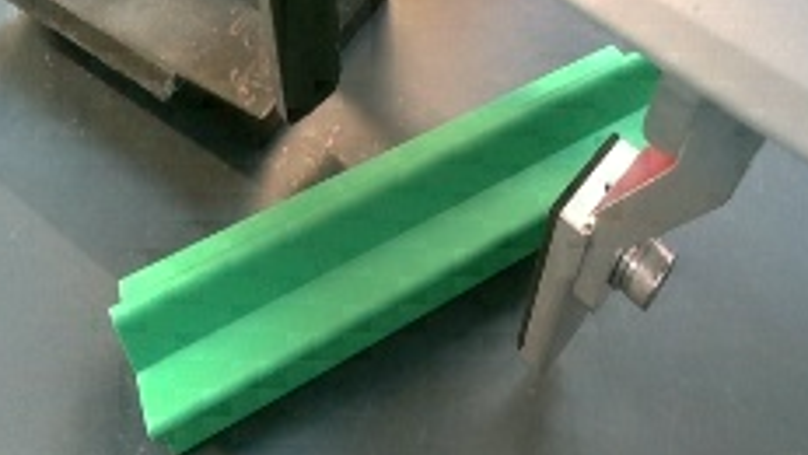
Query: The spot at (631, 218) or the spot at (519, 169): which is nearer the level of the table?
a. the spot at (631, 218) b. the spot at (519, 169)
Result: b.
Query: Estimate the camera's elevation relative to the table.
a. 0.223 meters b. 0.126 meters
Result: b.
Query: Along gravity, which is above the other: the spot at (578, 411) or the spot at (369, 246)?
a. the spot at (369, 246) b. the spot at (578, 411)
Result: a.
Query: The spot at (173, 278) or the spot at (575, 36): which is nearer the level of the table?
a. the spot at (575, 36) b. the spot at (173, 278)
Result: a.
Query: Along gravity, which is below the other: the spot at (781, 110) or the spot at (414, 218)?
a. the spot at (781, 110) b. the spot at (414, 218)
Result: b.
